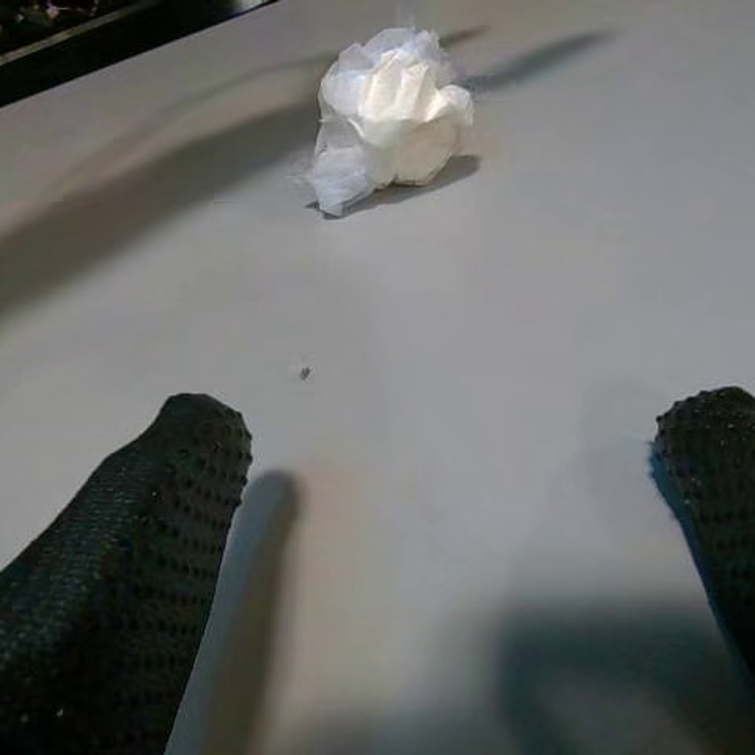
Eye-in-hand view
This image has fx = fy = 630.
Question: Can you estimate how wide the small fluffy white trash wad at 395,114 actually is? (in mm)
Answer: 44 millimetres

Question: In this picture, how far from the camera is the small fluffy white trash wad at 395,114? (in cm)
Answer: 17.8 centimetres

